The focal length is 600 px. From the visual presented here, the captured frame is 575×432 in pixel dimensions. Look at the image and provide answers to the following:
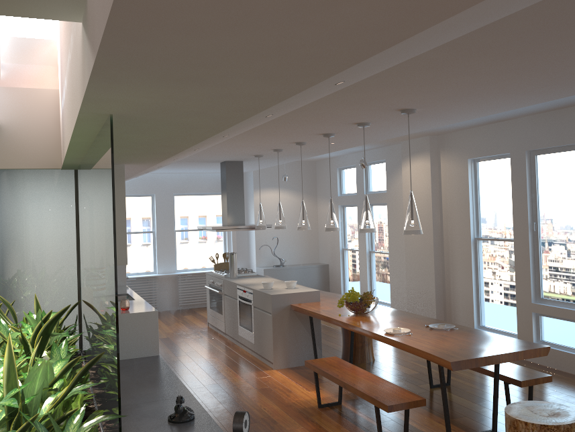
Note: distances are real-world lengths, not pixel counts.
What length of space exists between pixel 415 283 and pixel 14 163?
5344 millimetres

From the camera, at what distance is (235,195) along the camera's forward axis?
8.81 meters

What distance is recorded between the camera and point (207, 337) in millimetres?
8527

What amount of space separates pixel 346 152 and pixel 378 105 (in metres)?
5.58

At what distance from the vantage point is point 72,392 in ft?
10.8

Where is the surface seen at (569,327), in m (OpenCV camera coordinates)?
(2.93, 1.16, 6.17)

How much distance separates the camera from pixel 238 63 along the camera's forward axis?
2.05 metres

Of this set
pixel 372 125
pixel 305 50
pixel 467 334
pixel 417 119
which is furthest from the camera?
pixel 372 125

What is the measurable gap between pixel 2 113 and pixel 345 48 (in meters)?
5.10

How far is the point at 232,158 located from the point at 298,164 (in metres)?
3.19

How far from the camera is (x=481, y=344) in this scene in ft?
14.6

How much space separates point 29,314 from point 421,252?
5.05 m

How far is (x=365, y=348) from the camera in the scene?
6.80m

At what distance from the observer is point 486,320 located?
24.1 feet

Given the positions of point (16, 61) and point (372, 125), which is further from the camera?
point (16, 61)

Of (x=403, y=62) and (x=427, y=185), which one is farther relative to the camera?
(x=427, y=185)

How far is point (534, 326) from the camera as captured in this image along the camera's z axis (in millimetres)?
6548

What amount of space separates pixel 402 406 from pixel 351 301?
1746 millimetres

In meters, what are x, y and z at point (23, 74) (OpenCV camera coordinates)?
(-2.71, -1.45, 6.13)

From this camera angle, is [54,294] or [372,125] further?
[54,294]

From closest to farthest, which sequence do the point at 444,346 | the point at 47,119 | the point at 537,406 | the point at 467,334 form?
the point at 537,406
the point at 444,346
the point at 467,334
the point at 47,119

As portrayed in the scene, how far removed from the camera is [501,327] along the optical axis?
7109 mm

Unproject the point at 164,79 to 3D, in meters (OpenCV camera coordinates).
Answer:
(-0.47, -0.52, 2.26)
